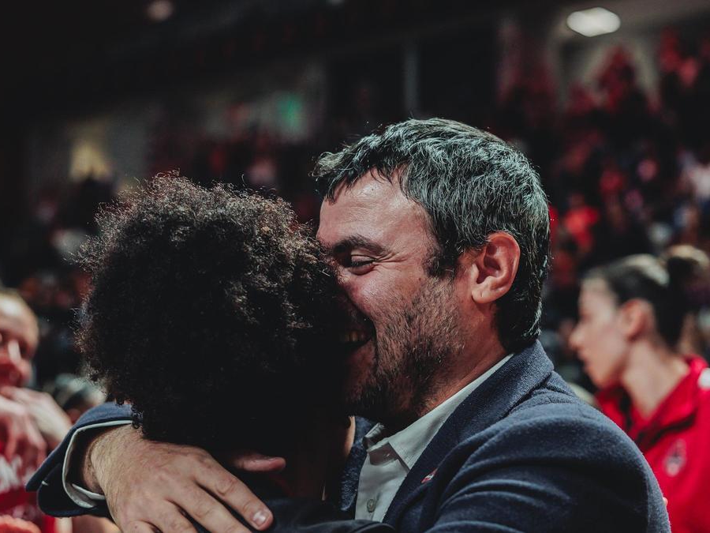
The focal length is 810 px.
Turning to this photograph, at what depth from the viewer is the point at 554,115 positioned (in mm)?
9582

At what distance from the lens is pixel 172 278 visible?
45.6 inches

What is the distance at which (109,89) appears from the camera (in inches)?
558

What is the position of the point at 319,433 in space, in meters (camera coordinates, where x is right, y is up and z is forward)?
(-0.06, -0.28, 1.36)

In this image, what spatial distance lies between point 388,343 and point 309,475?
0.25 meters

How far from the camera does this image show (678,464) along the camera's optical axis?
7.98 ft

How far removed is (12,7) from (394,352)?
13.7 meters

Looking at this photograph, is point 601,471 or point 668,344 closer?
point 601,471

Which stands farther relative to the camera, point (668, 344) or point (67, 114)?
point (67, 114)

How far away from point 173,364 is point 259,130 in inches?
462

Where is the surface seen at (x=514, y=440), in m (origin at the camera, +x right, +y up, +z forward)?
(0.22, -0.24, 1.10)

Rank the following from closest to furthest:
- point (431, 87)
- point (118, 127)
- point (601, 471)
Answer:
point (601, 471) → point (431, 87) → point (118, 127)

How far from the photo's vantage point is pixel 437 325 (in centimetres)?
139

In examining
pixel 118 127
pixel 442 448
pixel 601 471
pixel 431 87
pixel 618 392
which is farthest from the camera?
pixel 118 127

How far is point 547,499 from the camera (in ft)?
3.43

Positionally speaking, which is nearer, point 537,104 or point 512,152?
point 512,152

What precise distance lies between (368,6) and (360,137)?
396 inches

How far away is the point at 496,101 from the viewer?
1060 centimetres

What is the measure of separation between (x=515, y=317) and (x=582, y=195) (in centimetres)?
684

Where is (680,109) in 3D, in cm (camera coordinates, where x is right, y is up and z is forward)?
(329, 159, 823)

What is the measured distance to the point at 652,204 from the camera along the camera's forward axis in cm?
761

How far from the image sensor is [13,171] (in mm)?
15570

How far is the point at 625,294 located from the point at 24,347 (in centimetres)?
203
